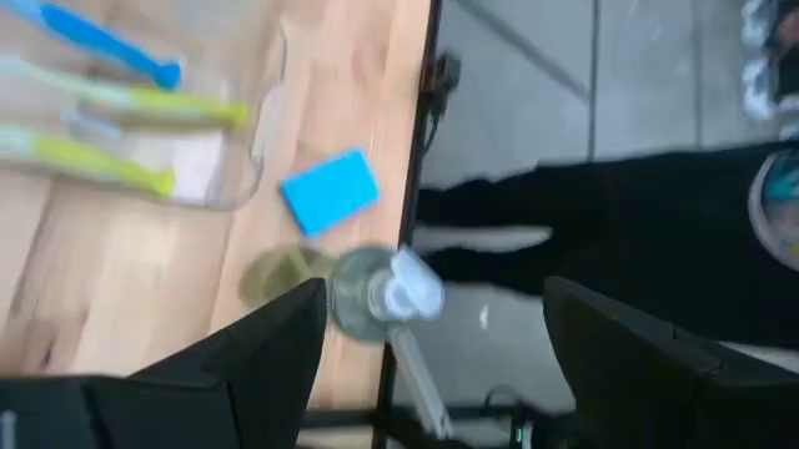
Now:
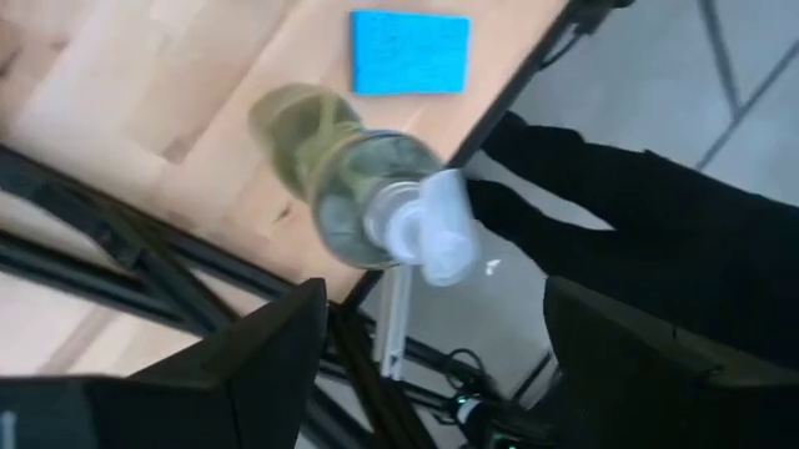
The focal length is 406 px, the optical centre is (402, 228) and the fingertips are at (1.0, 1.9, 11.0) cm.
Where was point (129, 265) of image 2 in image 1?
out of view
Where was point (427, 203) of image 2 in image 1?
[400, 274]
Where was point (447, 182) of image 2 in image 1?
[406, 255]
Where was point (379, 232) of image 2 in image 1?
[381, 311]
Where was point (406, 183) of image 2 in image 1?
[381, 272]
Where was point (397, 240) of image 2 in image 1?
[393, 307]
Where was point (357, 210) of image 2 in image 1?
[361, 307]
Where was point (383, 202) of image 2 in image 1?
[374, 292]
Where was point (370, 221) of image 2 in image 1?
[372, 308]
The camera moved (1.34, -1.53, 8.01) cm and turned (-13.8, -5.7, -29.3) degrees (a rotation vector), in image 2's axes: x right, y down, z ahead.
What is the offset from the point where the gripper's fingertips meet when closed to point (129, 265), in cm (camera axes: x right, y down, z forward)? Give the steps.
In image 1: out of view, so can't triangulate
Estimated depth: about 25.8 cm
Right of the camera: about -17.6 cm
Down from the camera: about 2.3 cm
From the fingertips = (right, down, depth) - fingertips = (-17.6, 2.3, 25.8) - (1.0, 1.9, 11.0) = (-18.6, 0.4, 14.8) cm
Is that point where the fingertips would close? no
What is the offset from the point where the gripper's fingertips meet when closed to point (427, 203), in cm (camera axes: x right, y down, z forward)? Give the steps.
In image 1: (400, 274)
Lens distortion: small
With the camera's turn undone = (400, 274) rotated by (13.8, 5.7, 29.3) degrees = (441, 183)
Disparity in y = 183 - 203 = -20 px
Pixels from centre = 183 - 228 = -45 px
Depth = (focal length * move down - pixels from centre * move ahead) / disparity = (406 * (-1.53) - (-45) * 8.01) / (-20) = (-621.18 - (-360.45)) / (-20) = -260.73 / (-20) = 13.0 cm
Right of the camera = (x - centre x) * depth / focal length = (427 - 402) * 13.0 / 406 = 0.8 cm
Down from the camera = (y - centre y) * depth / focal length = (203 - 228) * 13.0 / 406 = -0.8 cm
From the fingertips = (right, down, depth) - fingertips = (0.8, -0.8, 13.0) - (1.0, 1.9, 11.0) = (-0.2, -2.7, 2.0) cm
Is that point where the fingertips would close? no
